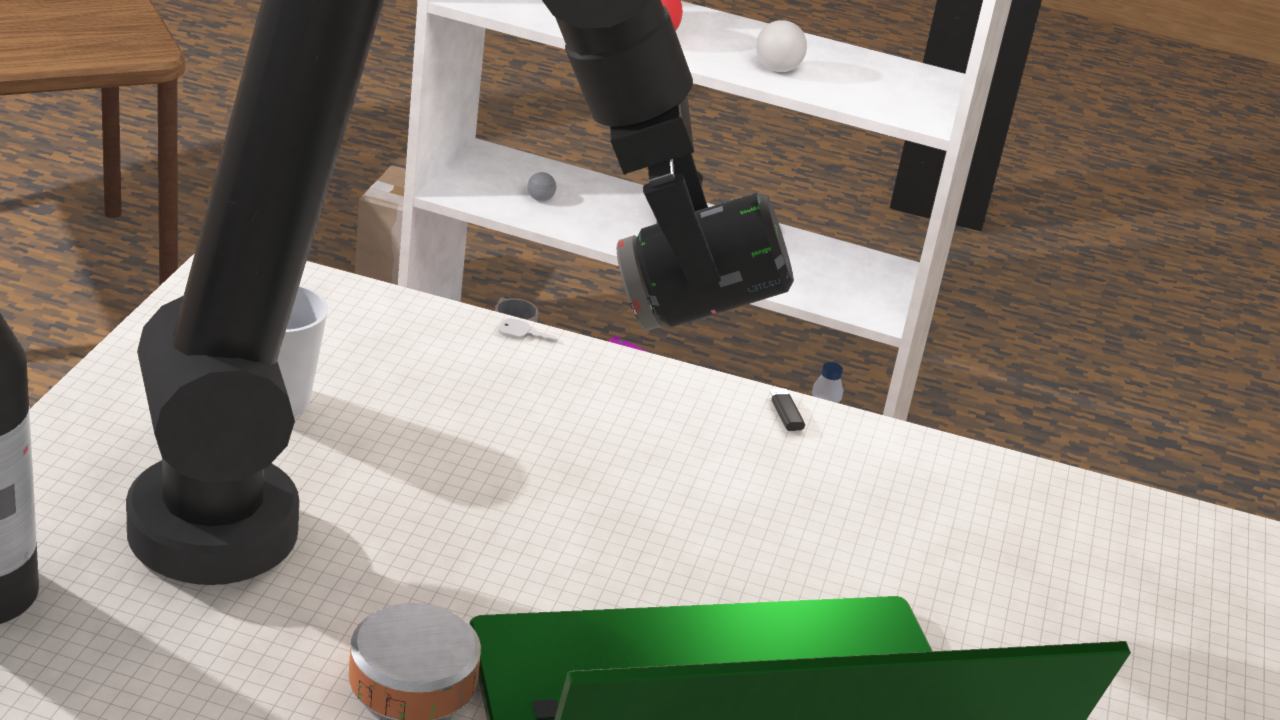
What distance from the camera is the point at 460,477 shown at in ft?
4.762

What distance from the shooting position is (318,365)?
1.553 meters

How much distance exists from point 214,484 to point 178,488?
2.8 cm

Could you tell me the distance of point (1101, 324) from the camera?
3.333 meters

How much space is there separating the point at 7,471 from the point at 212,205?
21.1 centimetres

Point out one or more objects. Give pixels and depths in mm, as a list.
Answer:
- plug [787, 410]: 1571 mm
- key [521, 330]: 1631 mm

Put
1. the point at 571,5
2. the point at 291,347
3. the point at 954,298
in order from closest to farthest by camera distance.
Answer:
the point at 571,5, the point at 291,347, the point at 954,298

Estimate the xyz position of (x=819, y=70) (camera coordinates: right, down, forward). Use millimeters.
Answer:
(242, -391, 2556)

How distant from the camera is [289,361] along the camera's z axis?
1449 mm

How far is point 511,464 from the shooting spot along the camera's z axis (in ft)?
4.836

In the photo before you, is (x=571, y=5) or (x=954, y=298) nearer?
(x=571, y=5)

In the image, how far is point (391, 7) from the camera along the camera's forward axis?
408.8 centimetres

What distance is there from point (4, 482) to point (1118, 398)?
227.4cm

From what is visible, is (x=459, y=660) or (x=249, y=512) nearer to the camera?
(x=459, y=660)

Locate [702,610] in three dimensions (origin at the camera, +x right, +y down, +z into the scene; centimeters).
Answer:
(4.4, 17.7, 133.8)

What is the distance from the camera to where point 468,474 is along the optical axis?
1456 mm

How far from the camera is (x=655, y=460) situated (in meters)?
1.503

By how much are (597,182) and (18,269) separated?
0.954 m
